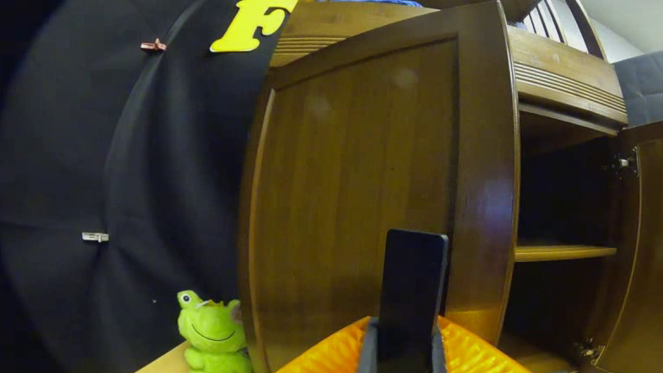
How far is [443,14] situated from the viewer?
0.516 ft

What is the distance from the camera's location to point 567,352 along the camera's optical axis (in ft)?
0.97

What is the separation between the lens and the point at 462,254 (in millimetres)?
134

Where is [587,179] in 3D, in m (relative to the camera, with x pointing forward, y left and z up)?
(0.346, -0.465, 0.017)

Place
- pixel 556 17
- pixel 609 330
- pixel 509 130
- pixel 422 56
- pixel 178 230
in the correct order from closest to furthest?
1. pixel 509 130
2. pixel 422 56
3. pixel 609 330
4. pixel 556 17
5. pixel 178 230

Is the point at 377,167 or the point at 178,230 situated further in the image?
the point at 178,230

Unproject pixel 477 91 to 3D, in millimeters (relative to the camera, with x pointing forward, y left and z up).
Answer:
(137, -83, 65)

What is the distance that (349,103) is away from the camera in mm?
212

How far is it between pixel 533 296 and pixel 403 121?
0.64 metres

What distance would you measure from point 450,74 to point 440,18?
6.2cm

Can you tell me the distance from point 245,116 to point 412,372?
0.82 meters

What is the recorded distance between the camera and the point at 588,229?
330mm

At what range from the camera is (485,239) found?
0.415 feet

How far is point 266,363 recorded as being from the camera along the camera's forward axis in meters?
0.28

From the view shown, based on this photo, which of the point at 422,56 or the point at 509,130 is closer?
the point at 509,130

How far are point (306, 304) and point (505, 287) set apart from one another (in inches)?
6.60

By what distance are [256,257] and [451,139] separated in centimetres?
24.7

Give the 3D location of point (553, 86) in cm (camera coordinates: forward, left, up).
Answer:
(27.4, -30.6, 17.1)

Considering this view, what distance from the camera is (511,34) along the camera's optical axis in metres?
0.30

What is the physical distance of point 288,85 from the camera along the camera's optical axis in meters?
0.29

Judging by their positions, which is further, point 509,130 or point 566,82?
point 566,82

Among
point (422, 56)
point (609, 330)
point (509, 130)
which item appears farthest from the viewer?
point (609, 330)

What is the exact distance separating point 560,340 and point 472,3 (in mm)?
1085
